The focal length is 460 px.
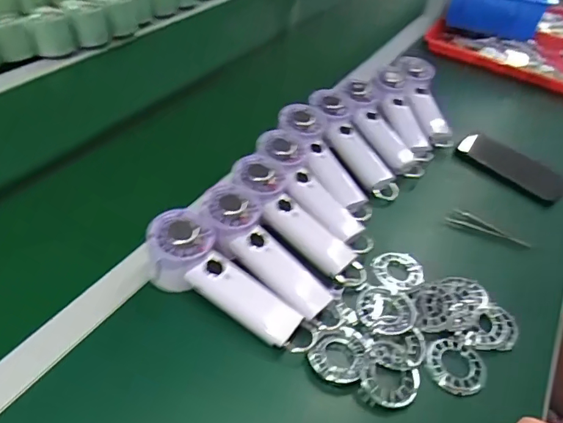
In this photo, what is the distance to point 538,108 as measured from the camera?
3.610 ft

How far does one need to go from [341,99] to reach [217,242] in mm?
358

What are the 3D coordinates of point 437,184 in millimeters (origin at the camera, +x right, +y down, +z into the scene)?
(236, -40, 697)

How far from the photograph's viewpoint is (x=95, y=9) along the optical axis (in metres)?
0.84

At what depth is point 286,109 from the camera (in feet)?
2.23

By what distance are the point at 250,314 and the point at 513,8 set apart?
1.05 m

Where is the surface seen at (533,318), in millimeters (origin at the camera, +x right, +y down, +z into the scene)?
(296, 125, 541)

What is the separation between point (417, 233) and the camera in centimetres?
62.0

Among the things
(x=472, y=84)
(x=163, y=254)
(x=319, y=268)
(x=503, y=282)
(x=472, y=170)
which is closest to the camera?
(x=163, y=254)

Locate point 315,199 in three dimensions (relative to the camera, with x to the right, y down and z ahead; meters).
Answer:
(0.043, -0.015, 0.579)

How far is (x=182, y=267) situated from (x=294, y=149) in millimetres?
229

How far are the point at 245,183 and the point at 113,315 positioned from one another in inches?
7.93

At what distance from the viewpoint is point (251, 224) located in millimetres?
505

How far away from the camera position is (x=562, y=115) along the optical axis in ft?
3.74

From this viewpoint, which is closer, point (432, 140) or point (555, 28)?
point (432, 140)

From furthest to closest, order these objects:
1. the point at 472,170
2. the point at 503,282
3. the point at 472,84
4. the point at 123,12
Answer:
the point at 472,84 > the point at 123,12 > the point at 472,170 > the point at 503,282

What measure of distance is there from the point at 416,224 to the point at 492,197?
0.15m

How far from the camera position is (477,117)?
1.07m

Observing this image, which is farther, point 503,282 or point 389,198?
point 389,198

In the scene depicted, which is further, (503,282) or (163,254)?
(503,282)

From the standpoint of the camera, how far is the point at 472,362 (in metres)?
0.46

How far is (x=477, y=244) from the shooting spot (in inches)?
23.90

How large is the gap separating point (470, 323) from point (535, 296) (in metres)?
0.13
